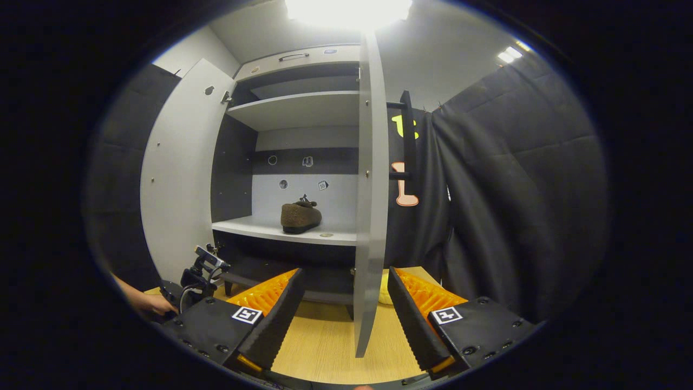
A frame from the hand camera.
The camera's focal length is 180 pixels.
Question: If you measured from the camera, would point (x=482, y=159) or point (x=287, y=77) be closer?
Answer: point (x=287, y=77)

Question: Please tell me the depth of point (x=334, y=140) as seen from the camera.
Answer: approx. 26.9 inches

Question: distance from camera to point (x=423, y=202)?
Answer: approx. 44.5 inches

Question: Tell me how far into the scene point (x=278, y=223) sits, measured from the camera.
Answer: approx. 23.7 inches

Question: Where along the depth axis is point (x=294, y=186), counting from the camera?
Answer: approx. 27.5 inches

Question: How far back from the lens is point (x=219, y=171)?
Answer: approx. 18.5 inches

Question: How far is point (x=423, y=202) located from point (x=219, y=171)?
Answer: approx. 46.6 inches

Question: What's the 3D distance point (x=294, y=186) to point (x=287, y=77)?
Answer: approx. 20.1 inches

